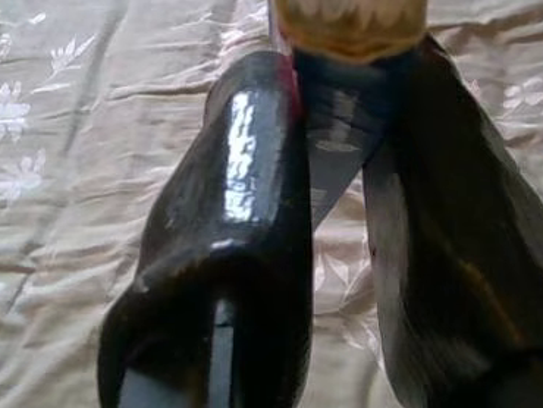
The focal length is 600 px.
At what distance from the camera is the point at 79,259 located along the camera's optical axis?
0.496 meters

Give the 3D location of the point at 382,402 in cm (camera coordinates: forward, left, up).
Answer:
(39.5, -7.3, -13.0)

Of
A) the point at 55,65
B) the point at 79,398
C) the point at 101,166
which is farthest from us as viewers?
the point at 55,65

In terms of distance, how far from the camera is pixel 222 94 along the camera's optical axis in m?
0.077

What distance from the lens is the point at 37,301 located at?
48.0 cm

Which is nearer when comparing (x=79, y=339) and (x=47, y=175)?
(x=79, y=339)

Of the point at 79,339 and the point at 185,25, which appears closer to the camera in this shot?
the point at 79,339

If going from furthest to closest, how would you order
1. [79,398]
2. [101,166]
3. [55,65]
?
[55,65] → [101,166] → [79,398]

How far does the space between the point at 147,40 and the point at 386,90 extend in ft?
2.058

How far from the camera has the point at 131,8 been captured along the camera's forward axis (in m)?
0.690

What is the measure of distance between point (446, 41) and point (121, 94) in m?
0.341

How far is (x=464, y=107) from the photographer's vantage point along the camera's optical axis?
0.071 meters

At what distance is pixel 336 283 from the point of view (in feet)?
1.454

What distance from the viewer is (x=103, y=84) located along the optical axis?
2.034 ft

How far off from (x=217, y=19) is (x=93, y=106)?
0.555ft

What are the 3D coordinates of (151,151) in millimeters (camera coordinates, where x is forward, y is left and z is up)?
(554, 112, 49)

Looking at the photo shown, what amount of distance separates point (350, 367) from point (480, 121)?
0.362m

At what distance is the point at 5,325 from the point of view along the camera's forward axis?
0.472 meters

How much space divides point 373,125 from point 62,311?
0.444m

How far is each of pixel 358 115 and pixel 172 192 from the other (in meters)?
0.025

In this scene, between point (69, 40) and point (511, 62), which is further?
point (69, 40)

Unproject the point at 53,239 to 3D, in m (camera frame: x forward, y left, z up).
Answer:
(0.513, 0.184, -0.029)

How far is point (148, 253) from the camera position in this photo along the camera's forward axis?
7.5cm
